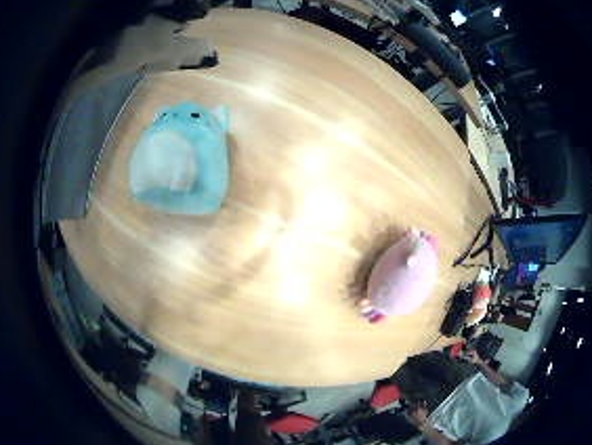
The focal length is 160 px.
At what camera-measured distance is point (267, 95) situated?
196mm

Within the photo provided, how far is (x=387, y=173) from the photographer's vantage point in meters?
0.235

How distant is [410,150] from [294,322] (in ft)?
1.235

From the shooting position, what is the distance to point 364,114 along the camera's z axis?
220 mm

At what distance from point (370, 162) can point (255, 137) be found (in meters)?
0.183

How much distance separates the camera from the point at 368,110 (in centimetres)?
22.1

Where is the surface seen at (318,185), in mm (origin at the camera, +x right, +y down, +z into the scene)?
(31, -52, 219)

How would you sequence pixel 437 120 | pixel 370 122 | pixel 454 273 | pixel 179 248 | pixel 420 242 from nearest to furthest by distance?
pixel 420 242
pixel 179 248
pixel 370 122
pixel 437 120
pixel 454 273

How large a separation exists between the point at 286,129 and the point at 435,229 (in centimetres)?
36.1

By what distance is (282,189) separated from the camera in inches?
8.35

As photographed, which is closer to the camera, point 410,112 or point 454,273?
point 410,112

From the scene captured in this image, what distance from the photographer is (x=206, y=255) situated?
203 mm

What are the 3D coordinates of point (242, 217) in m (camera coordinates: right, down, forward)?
(-0.071, -0.006, 0.207)

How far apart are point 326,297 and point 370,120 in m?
0.308

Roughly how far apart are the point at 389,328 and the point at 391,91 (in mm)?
511

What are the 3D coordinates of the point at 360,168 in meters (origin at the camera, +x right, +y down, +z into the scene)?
(0.100, -0.084, 0.227)

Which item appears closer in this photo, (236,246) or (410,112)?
(236,246)

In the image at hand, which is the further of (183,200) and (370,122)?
(370,122)

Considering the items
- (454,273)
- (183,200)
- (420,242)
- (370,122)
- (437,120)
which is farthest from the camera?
(454,273)

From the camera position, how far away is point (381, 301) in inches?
7.06

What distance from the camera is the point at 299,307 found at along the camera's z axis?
0.752ft

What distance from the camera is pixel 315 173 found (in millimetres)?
217

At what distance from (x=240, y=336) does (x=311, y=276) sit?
15.7 centimetres
